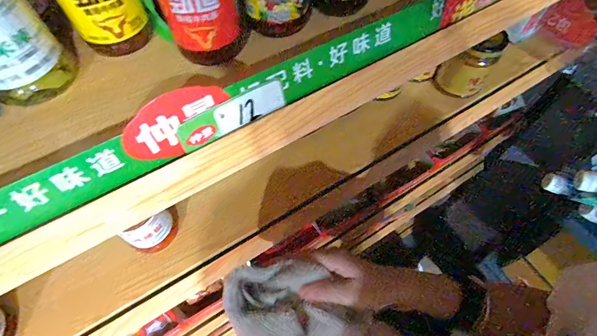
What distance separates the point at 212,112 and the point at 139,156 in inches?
2.27

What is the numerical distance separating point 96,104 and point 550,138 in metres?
0.84

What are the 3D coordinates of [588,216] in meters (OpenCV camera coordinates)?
(0.543, 0.090, 0.608)

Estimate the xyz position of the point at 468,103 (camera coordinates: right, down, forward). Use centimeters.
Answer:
(28.8, -11.0, 55.0)

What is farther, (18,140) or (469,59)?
(469,59)

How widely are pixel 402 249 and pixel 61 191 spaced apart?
0.96m

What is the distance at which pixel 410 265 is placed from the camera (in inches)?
39.45

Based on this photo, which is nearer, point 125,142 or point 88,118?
point 125,142

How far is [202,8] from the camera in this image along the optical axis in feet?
0.75

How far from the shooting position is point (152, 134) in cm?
21.6

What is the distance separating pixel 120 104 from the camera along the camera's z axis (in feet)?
0.83

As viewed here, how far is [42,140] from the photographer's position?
0.24 m

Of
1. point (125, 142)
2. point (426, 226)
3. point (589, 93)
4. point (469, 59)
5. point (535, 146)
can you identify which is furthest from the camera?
point (426, 226)

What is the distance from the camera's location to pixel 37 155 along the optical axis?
229 mm

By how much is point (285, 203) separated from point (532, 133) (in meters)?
0.62

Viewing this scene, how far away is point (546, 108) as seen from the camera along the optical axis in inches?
26.63

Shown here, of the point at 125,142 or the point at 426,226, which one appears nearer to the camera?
the point at 125,142

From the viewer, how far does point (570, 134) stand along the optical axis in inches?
26.99

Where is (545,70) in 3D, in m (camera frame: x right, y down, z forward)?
(0.460, -0.181, 0.606)

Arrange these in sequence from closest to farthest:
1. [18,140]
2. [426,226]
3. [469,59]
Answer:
[18,140], [469,59], [426,226]

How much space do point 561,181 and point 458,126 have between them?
0.818 feet

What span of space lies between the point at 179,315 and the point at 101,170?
1.624ft

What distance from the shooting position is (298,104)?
0.867ft
